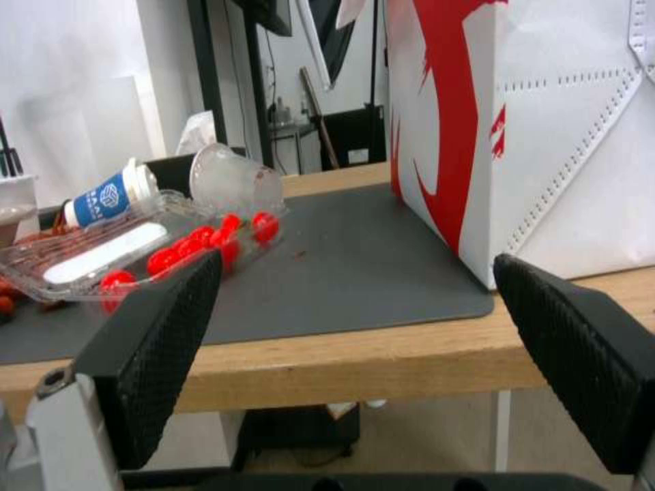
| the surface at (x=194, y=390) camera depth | 198 mm. |
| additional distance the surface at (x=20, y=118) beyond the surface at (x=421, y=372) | 692 mm. |
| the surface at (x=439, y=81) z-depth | 244 mm. |
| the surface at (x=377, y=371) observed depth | 181 mm. |
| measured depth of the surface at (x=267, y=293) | 269 mm. |
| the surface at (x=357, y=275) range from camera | 271 mm. |
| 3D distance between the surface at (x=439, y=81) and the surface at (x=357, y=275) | 126 mm. |
